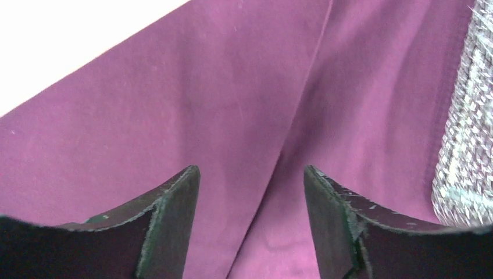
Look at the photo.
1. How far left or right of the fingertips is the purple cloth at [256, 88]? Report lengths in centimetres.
right: 0.4
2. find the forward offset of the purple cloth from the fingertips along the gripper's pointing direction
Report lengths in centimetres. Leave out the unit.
6.7
